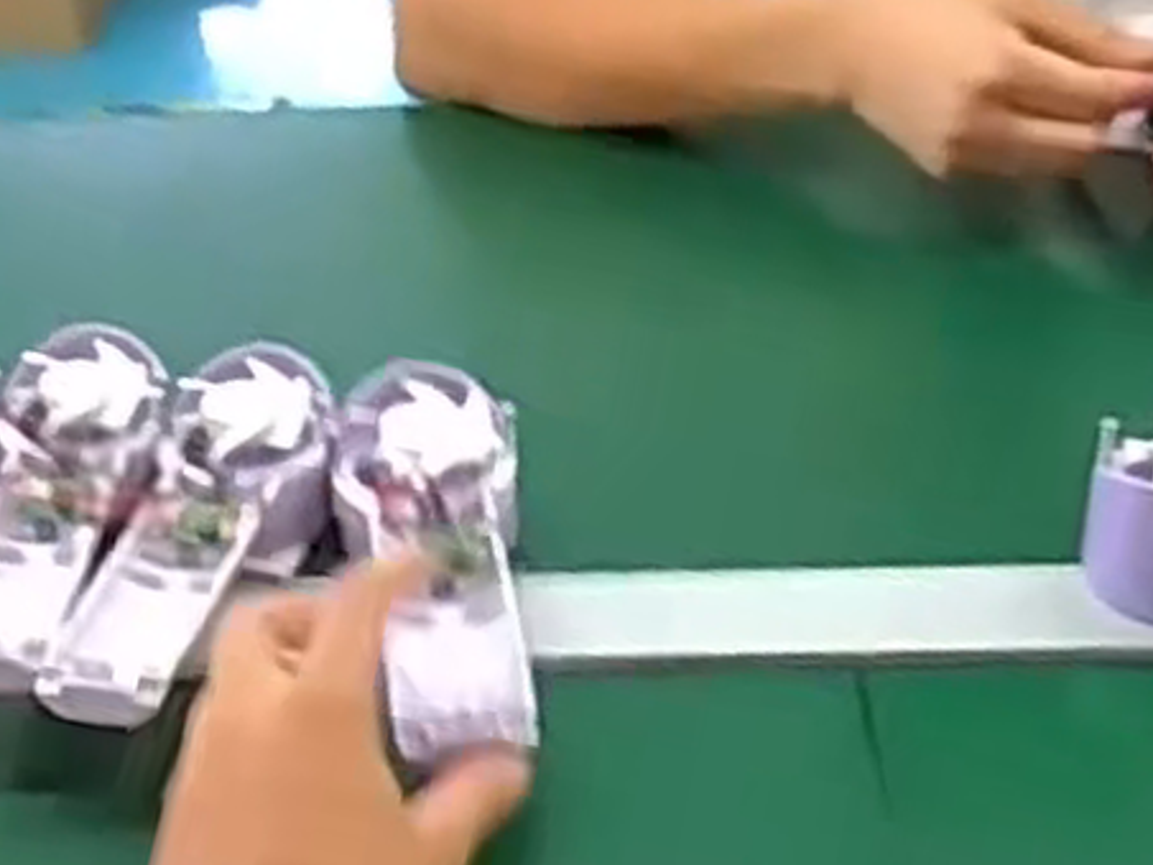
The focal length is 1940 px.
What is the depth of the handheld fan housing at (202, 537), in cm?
65.7
